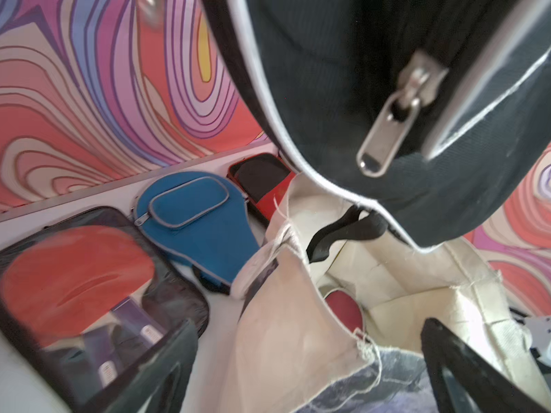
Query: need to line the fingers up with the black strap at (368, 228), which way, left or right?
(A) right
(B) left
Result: (A)
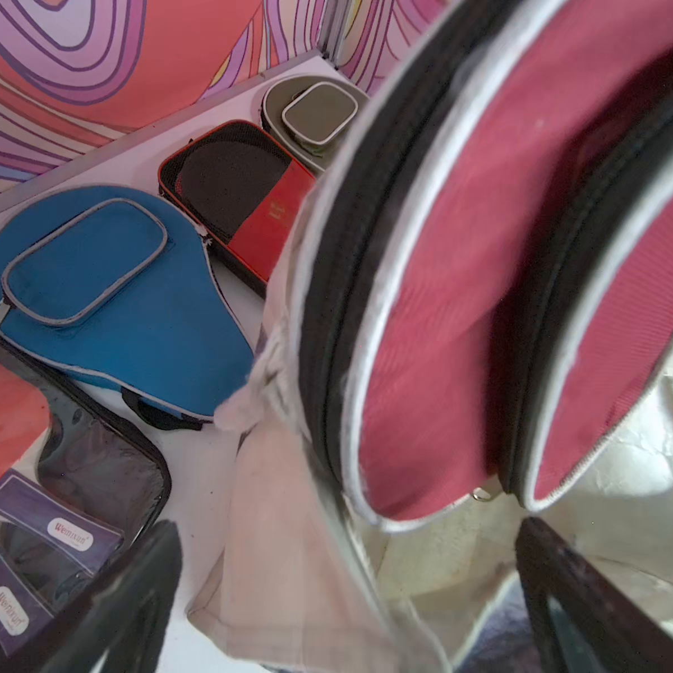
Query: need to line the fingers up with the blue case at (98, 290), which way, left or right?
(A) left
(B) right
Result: (A)
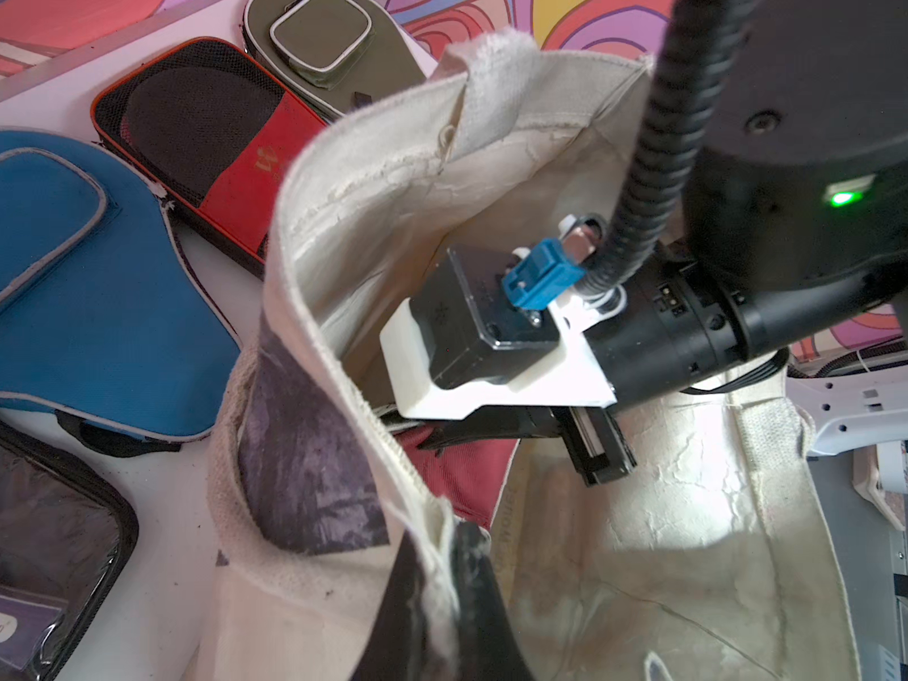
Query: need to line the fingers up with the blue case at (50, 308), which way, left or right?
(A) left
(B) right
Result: (A)
